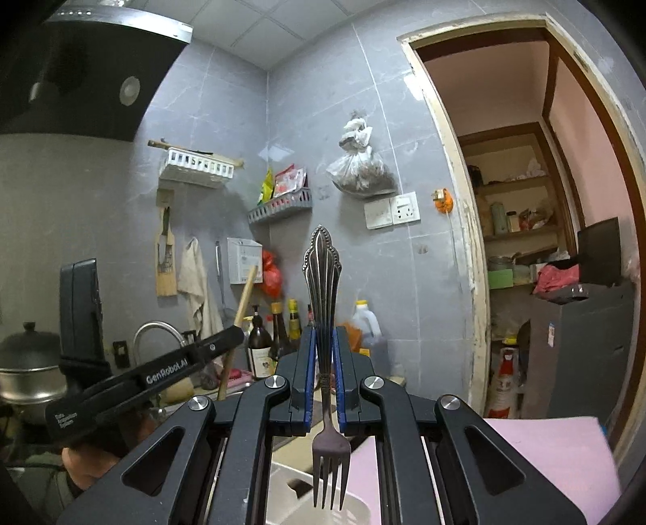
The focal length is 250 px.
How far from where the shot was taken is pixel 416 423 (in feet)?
0.21

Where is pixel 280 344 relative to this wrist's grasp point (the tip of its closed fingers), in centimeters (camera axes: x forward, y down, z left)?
(60.0, 19.1, 12.3)

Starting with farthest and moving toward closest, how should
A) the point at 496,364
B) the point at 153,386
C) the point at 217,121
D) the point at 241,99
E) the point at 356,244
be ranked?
the point at 496,364 → the point at 241,99 → the point at 217,121 → the point at 356,244 → the point at 153,386

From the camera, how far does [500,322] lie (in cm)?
148.9

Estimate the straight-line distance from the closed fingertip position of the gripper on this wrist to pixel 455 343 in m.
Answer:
0.62

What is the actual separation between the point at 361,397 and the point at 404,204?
687 mm

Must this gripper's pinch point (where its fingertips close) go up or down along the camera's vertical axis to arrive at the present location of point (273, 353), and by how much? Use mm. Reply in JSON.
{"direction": "down", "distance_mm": 220}

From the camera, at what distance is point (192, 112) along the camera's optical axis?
758mm

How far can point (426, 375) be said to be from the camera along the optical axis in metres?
0.64

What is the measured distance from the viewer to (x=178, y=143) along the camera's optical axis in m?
0.72

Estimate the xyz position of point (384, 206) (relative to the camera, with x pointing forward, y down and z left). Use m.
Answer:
(0.720, -0.191, -0.193)

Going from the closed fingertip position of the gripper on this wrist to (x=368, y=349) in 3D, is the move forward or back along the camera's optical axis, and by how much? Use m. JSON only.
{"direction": "forward", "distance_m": 0.521}

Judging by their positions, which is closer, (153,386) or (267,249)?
(153,386)

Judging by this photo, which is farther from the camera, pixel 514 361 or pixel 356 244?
pixel 514 361

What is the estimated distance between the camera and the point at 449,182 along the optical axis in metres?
0.60

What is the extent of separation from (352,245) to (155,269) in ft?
2.08

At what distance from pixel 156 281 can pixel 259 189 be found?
592mm

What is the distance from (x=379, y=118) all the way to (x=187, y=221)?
74.4 centimetres

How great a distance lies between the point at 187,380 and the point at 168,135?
2.761 feet

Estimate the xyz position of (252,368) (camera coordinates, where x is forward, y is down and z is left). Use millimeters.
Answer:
(773, 336, 231)

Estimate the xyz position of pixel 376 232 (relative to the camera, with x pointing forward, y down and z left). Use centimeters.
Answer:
(74.4, -11.6, -17.2)

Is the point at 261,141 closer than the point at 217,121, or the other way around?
the point at 217,121

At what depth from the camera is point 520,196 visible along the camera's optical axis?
4.598ft

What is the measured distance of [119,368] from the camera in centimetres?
48.4

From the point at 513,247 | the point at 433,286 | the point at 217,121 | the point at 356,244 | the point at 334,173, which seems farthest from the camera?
the point at 513,247

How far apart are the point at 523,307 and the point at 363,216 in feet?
5.10

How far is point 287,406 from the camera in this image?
71 mm
